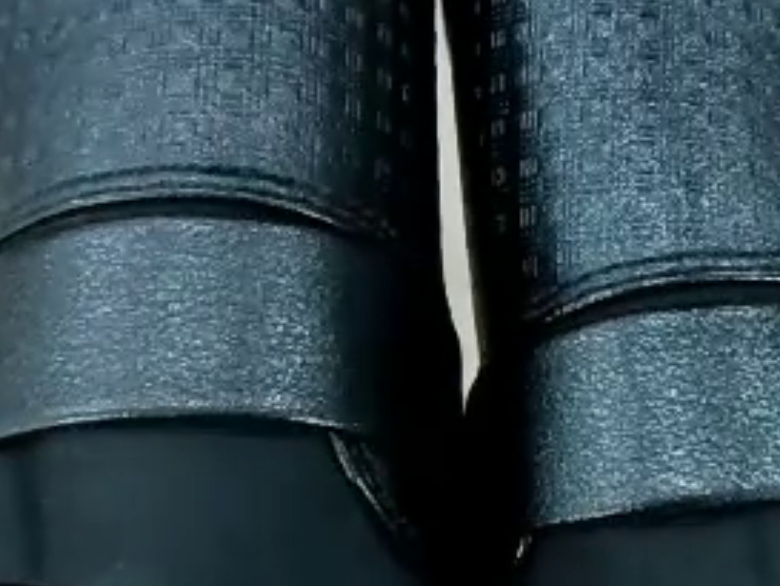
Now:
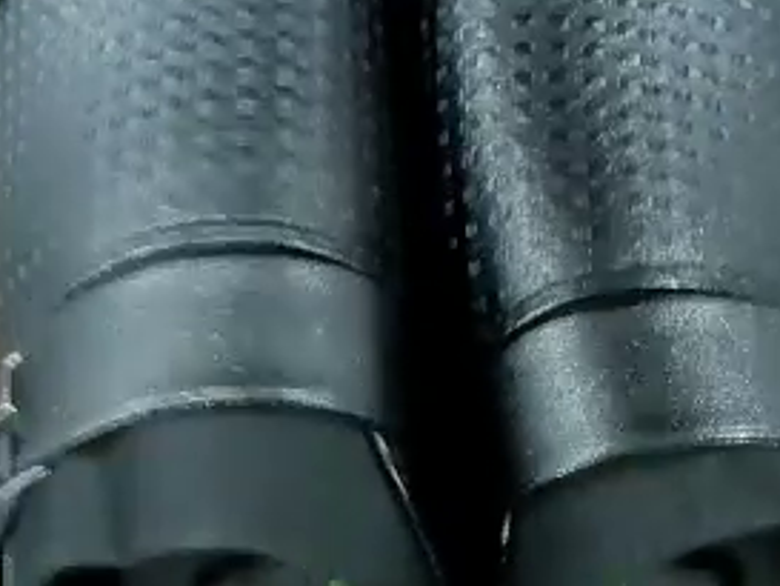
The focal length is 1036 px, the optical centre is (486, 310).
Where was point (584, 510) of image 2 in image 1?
moved
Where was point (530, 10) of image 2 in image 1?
moved
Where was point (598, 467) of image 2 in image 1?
moved
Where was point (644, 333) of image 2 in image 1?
moved
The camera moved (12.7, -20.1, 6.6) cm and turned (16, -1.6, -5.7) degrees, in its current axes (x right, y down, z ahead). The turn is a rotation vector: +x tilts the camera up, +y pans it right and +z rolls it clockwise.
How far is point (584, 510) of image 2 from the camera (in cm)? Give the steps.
In image 1: it moved, so can't triangulate
Depth: about 12.7 cm
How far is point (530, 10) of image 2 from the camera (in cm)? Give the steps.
In image 1: it moved, so can't triangulate
Depth: about 15.9 cm
